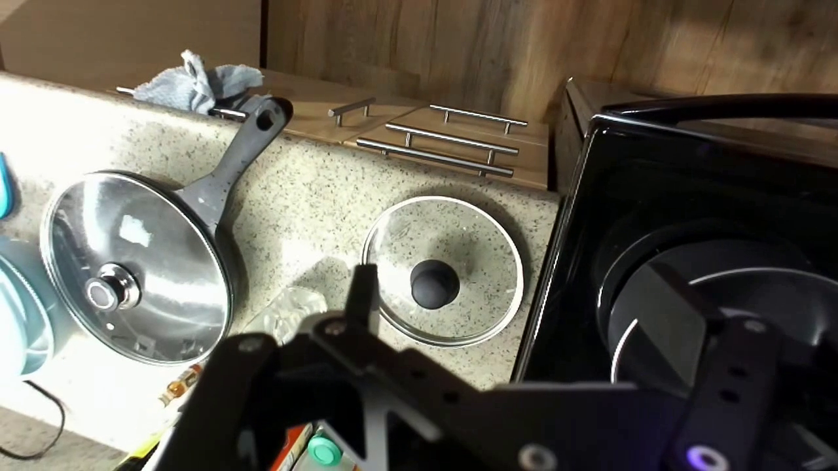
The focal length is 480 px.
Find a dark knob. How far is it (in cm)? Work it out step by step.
Location: (435, 284)
Edges: (410, 284), (459, 284)
Size in the image = 459 - 410 = 49 px
Actual size ≈ 5.3 cm
Distance = focal length * actual size / size in the image = 480 * 5.3 / 49 = 51.9 cm
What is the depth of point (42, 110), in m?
0.625
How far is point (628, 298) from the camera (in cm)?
41.9
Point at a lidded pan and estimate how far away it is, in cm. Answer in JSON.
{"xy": [141, 261], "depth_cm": 57.1}
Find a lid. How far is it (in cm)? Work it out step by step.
Location: (482, 261)
Edges: (421, 196), (470, 346)
Size in the image = sqrt((470 - 421)^2 + (346 - 196)^2) = 158 px
Actual size ≈ 19.3 cm
Distance = focal length * actual size / size in the image = 480 * 19.3 / 158 = 58.6 cm
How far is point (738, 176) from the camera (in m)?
0.401
